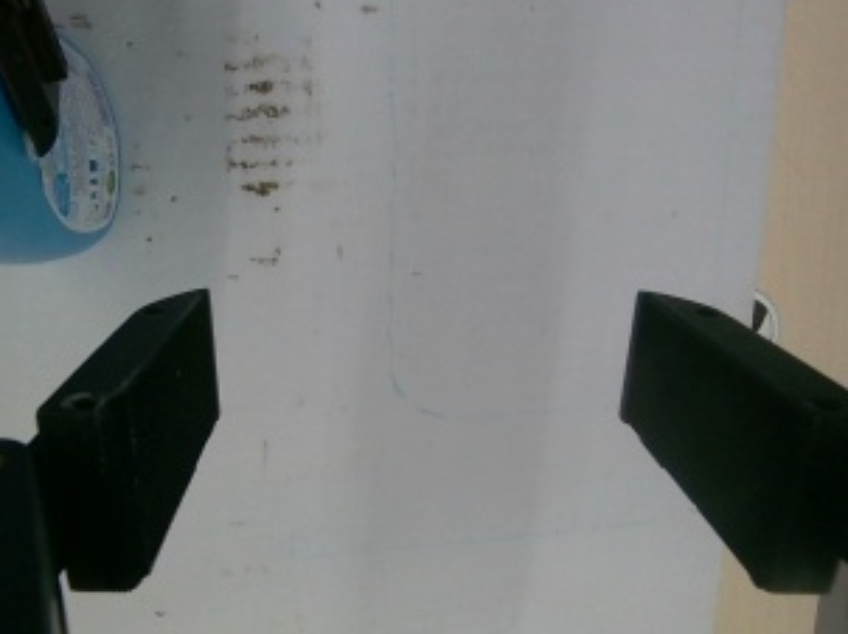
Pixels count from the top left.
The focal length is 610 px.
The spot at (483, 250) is 0.0 centimeters above the table.
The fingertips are 18.5 centimeters off the table.
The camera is 29.2 centimeters above the table.
